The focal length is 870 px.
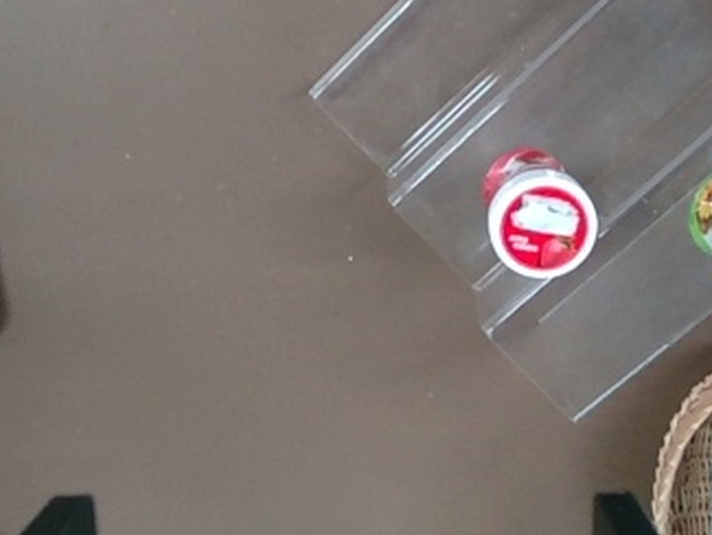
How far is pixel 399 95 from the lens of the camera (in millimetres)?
570

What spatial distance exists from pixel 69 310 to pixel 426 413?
268 millimetres

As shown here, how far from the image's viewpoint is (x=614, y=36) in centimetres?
54.3

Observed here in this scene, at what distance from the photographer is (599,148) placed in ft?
1.876

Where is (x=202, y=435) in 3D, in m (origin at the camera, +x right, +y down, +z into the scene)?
(-0.114, 0.124, 0.667)

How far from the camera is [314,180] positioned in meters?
0.595

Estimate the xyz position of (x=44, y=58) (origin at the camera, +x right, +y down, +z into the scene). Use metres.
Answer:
(-0.205, -0.139, 0.580)

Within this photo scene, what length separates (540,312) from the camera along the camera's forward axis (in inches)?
22.81

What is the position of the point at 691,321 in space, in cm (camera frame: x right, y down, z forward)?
(21.3, 3.4, 54.5)

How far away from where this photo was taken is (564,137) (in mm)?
570

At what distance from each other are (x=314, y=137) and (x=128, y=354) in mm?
214

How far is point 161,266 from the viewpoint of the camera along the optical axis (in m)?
0.623

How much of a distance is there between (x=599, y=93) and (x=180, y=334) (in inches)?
13.34

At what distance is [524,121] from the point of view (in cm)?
55.9

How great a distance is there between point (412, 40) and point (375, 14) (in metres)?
0.029

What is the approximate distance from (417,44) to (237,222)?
0.570 ft

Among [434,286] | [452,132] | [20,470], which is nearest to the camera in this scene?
[452,132]

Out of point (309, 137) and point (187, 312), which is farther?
point (187, 312)

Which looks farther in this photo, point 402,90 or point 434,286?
point 434,286

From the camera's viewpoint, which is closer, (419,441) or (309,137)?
(309,137)

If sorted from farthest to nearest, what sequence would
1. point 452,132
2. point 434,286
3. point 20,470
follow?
point 20,470, point 434,286, point 452,132

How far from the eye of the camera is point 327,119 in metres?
0.580

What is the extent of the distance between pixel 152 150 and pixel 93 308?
12.7cm
